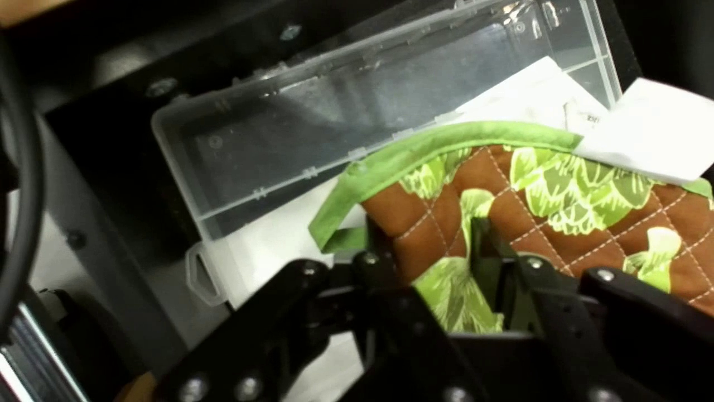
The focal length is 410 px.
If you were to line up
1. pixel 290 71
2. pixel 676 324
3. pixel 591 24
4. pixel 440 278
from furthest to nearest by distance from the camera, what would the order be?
pixel 591 24
pixel 290 71
pixel 440 278
pixel 676 324

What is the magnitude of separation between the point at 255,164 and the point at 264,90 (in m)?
0.032

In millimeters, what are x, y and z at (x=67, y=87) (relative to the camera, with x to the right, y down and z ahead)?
(-85, -33, 120)

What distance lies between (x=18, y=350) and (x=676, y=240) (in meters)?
0.265

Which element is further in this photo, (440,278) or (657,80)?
(657,80)

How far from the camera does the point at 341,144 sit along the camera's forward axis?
18.7 cm

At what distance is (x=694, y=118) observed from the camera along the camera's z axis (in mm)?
141

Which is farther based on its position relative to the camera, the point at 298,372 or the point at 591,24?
the point at 591,24

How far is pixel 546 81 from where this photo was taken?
0.207m

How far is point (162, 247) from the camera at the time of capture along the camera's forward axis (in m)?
0.141

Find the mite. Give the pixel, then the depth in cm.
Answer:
[579, 196], 16.3 cm

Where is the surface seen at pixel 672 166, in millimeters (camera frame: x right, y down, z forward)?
(117, -13, 152)

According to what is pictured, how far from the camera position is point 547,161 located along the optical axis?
16.2cm

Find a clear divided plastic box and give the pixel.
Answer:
(335, 111)

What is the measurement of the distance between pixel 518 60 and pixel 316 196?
12.2 cm

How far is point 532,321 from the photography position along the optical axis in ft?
0.322

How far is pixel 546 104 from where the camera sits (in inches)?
8.18

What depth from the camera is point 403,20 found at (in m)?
0.188

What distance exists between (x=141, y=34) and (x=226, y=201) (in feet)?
0.240
